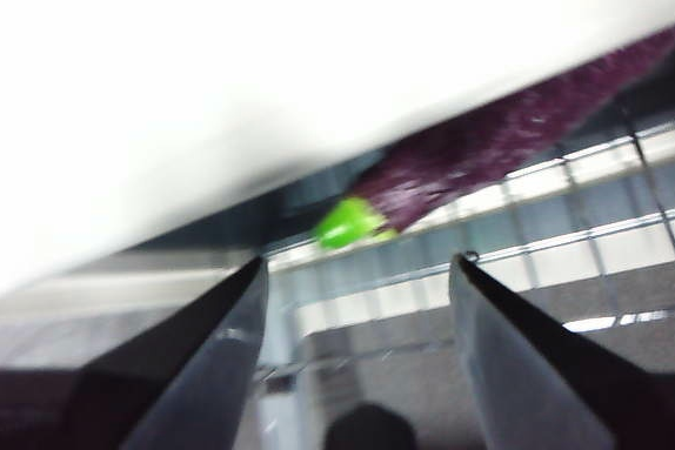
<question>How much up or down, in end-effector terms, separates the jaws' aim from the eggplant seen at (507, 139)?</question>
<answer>0.020 m up</answer>
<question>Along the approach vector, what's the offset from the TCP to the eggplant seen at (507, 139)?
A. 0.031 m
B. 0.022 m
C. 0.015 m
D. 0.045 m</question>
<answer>D. 0.045 m</answer>
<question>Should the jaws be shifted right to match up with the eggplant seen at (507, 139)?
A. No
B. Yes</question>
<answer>B. Yes</answer>
